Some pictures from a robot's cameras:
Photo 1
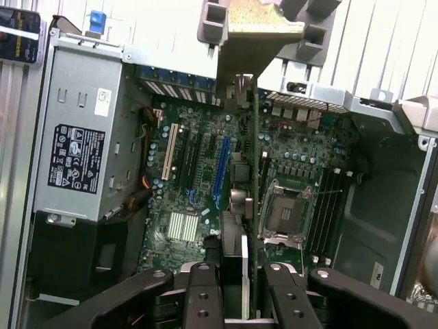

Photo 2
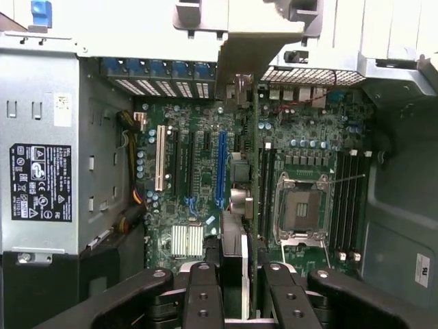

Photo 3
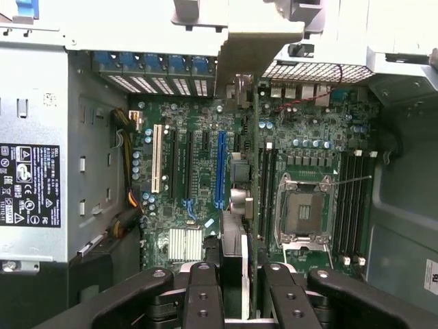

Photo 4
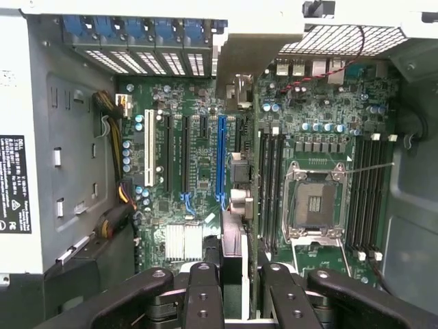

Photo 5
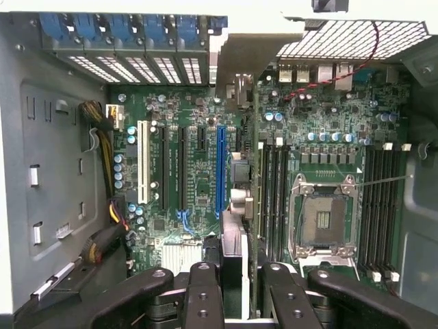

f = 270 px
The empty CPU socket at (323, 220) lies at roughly 30.2 centimeters from the camera.
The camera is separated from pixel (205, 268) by 10.7 centimeters.
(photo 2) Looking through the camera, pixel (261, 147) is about 35.8 centimeters away.
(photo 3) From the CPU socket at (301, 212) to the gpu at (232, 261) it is 27.1 centimeters.
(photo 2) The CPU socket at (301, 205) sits 37.6 centimeters from the camera.
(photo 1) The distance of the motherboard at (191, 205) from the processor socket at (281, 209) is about 14.4 centimeters.
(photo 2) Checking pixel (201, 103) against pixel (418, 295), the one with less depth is pixel (418, 295).
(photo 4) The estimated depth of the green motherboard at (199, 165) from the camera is 31.9 centimeters.
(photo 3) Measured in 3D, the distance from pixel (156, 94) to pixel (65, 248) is 20.9 centimeters.
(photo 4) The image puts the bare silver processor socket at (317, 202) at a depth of 32.7 centimeters.
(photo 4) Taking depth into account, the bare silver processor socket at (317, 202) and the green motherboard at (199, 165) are 15.1 centimeters apart.
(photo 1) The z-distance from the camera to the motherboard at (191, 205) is 42.5 centimeters.
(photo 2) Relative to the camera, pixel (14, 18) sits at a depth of 36.4 centimeters.
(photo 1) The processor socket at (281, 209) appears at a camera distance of 42.9 centimeters.
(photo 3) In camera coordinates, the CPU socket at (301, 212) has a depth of 36.2 centimeters.
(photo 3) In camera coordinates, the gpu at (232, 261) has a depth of 11.4 centimeters.
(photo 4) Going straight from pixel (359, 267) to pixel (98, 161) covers 33.5 centimeters.
